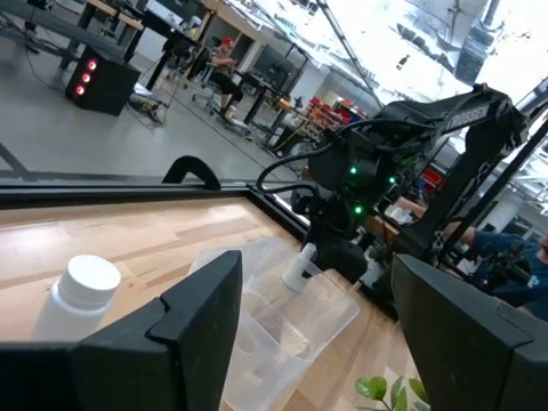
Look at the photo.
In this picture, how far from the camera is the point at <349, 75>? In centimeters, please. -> 449.1 cm
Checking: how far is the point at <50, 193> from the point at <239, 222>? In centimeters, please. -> 33.9 cm
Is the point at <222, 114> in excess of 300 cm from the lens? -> yes
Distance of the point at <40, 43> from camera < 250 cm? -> no
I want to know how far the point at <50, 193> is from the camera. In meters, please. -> 0.412 m
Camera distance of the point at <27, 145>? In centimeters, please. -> 221.8 cm
